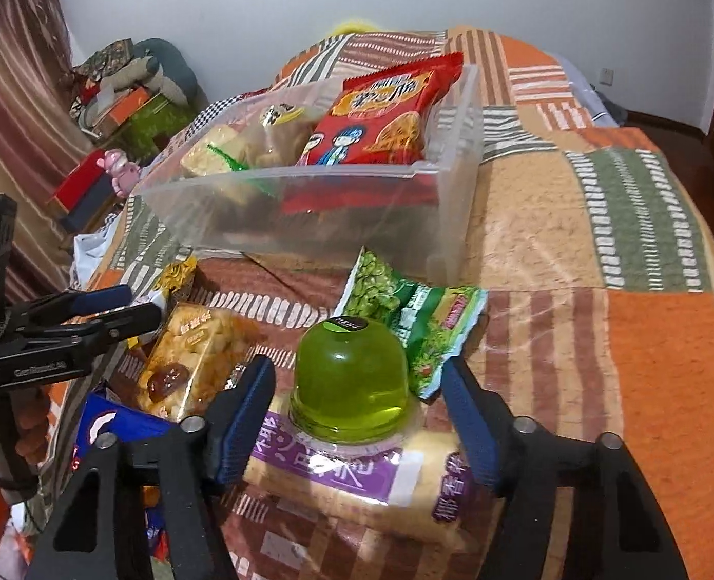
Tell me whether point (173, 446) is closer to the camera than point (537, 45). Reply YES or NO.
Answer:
YES
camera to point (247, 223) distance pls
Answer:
19.2 centimetres
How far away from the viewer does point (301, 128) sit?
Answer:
17.3 centimetres
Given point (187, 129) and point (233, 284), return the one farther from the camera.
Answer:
point (187, 129)
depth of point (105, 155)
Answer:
77.3 centimetres
